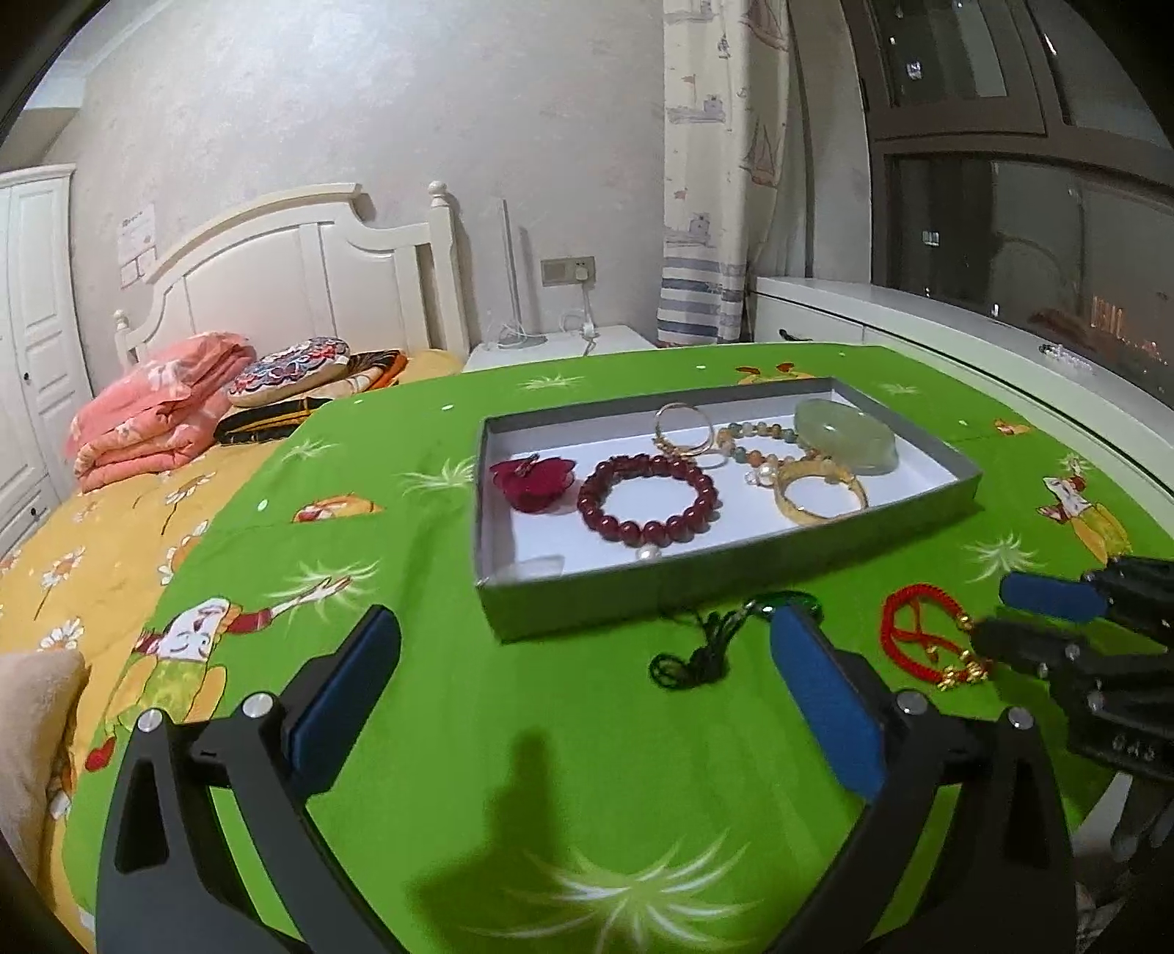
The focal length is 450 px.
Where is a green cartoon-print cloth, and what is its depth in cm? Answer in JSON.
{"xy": [523, 796], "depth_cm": 12.1}
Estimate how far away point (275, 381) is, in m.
0.905
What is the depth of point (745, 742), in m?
0.130
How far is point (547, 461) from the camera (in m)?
0.261
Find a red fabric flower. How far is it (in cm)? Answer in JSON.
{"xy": [532, 485], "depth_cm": 24.8}
